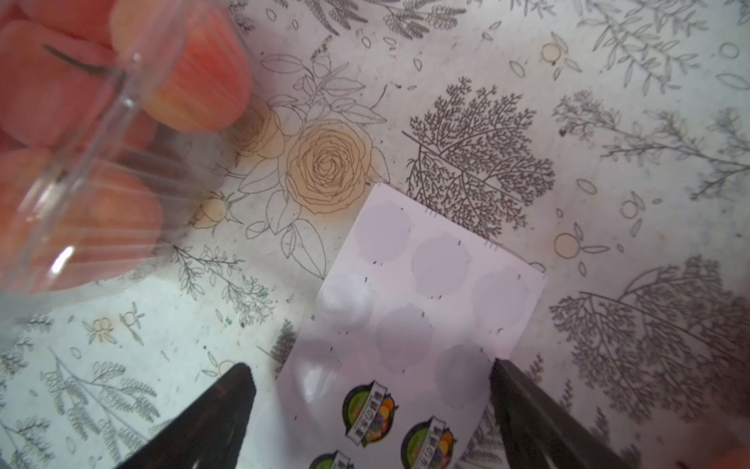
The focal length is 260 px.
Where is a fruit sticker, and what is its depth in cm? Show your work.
Pixel: (368, 411)
Opposite edges: (345, 424), (393, 400)
Apparent size = sqrt((393 - 345)^2 + (424 - 400)^2) = 54 px
Physical size: about 2.1 cm
Depth = focal length * physical size / apparent size = 260 * 2.1 / 54 = 10.1 cm
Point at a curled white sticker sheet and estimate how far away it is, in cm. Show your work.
Pixel: (428, 298)
Opposite edges: (309, 319), (482, 413)
Apparent size = sqrt((482 - 309)^2 + (413 - 319)^2) = 197 px
Physical size: about 7.4 cm
Depth = focal length * physical size / apparent size = 260 * 7.4 / 197 = 9.8 cm
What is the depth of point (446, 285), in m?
0.104
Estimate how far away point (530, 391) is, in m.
0.077
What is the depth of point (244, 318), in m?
0.112
